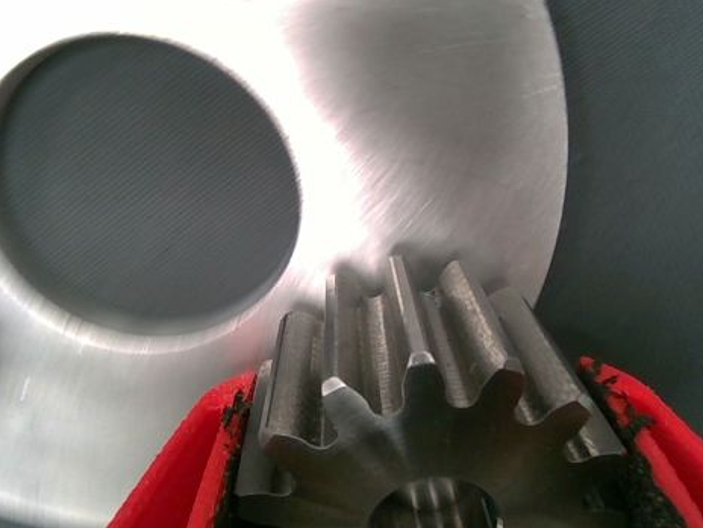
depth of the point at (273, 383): 8.2 cm
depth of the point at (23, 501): 11.4 cm
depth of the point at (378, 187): 9.6 cm
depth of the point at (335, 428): 7.0 cm
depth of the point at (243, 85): 9.1 cm
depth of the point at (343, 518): 7.5 cm
